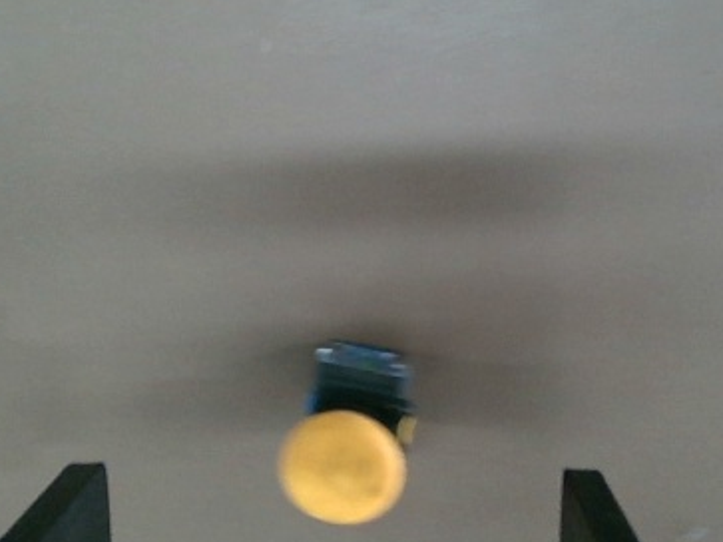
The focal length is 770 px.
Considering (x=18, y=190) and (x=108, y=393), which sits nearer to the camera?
(x=18, y=190)

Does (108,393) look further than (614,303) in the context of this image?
Yes

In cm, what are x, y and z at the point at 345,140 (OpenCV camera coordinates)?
(-0.6, -5.2, 30.4)

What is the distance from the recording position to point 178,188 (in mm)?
315

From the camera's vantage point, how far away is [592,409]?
0.32 metres

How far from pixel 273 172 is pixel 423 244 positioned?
0.07 m

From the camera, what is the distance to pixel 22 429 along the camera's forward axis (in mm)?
349

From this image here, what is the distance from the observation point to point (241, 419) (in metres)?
0.34

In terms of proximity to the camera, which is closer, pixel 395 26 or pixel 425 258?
pixel 395 26

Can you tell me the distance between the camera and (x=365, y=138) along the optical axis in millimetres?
303

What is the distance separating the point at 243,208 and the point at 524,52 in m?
0.13

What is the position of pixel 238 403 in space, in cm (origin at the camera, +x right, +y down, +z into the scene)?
(-5.2, 5.6, 33.7)

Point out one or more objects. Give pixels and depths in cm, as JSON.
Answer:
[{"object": "button", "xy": [341, 467], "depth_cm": 25.6}]

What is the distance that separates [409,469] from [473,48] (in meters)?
0.18

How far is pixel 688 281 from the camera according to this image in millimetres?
307

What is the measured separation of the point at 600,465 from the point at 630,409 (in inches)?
1.10

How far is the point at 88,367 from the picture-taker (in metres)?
0.34

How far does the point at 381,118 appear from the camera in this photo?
300 mm
